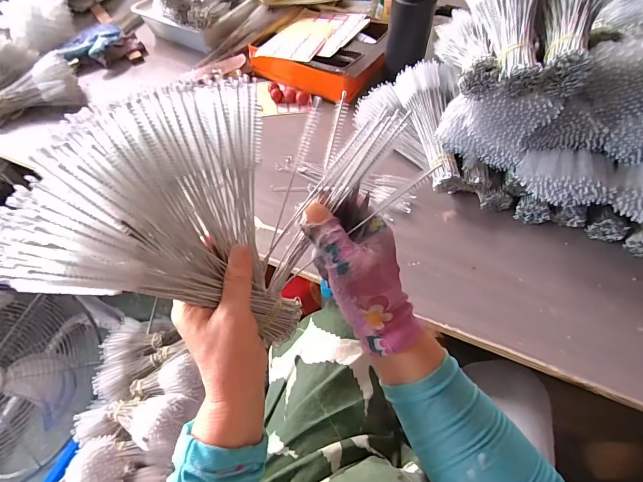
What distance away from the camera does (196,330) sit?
0.911 ft

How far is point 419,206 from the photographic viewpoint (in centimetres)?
59.1

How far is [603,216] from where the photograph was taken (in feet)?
1.763

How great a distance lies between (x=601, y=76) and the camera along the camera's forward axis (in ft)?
1.346

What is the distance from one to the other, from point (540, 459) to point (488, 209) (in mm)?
385

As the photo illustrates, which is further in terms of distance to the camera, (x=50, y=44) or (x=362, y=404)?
(x=50, y=44)

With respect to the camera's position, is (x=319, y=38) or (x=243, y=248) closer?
(x=243, y=248)

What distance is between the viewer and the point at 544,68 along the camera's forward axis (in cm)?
39.5

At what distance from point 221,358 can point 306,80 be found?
63.1 cm

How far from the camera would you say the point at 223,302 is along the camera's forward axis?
0.908 feet

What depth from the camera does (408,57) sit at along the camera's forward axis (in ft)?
2.295

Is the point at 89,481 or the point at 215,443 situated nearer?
the point at 215,443

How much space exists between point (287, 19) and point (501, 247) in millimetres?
728

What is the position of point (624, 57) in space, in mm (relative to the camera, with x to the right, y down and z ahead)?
(344, -210, 400)

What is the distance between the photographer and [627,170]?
463mm

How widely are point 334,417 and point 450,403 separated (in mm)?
209

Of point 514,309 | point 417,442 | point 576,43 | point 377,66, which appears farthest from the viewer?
point 377,66

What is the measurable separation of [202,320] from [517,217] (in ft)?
1.690

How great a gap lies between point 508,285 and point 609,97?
265mm

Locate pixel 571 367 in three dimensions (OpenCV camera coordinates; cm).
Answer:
(31.0, 15.5, 45.6)

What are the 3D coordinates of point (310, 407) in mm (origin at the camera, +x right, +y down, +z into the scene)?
(-13, 204, 459)

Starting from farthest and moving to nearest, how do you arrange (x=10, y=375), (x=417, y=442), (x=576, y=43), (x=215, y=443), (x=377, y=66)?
(x=10, y=375) → (x=377, y=66) → (x=576, y=43) → (x=417, y=442) → (x=215, y=443)

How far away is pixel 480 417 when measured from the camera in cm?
28.9
